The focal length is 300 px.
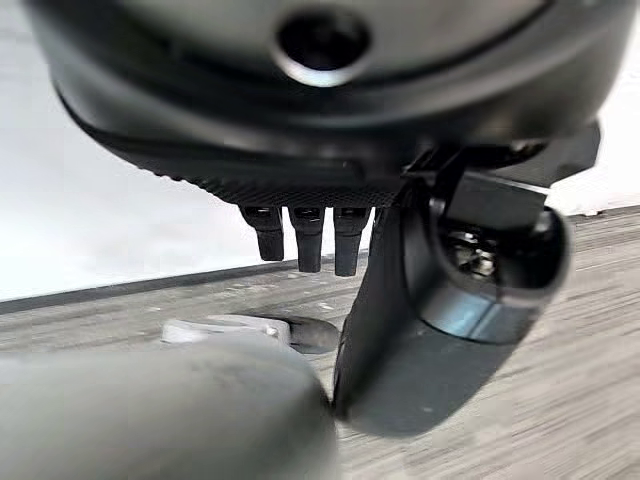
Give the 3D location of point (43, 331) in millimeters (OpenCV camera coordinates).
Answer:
(-474, 131, 491)

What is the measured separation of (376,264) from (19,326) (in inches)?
26.56

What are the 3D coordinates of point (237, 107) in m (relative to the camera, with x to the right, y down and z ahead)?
(-0.017, -0.025, 0.053)

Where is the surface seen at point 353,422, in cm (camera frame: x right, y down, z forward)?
(0.6, 5.1, 9.0)

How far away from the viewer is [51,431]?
0.276ft

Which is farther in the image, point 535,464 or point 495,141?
point 535,464

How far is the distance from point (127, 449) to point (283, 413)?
0.044 metres

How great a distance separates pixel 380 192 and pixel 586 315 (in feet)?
3.232

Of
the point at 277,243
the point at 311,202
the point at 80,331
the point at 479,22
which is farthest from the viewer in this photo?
the point at 80,331

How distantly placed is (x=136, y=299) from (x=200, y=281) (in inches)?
4.22

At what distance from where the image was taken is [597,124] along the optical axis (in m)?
0.051

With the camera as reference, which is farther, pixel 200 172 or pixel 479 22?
pixel 200 172

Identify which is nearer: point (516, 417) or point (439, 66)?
point (439, 66)

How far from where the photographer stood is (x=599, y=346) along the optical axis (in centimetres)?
79.3

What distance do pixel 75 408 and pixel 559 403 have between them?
943 mm

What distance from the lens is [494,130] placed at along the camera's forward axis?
53 millimetres

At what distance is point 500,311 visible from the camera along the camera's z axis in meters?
0.053

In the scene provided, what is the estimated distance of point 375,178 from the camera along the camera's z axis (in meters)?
0.064

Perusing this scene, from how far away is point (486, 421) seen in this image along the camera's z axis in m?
0.664

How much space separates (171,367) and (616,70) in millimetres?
137

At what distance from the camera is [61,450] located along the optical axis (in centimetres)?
8.1

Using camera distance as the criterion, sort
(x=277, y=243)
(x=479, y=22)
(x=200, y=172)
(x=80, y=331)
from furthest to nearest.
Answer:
(x=80, y=331)
(x=277, y=243)
(x=200, y=172)
(x=479, y=22)

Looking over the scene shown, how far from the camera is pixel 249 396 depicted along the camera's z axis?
10.3cm
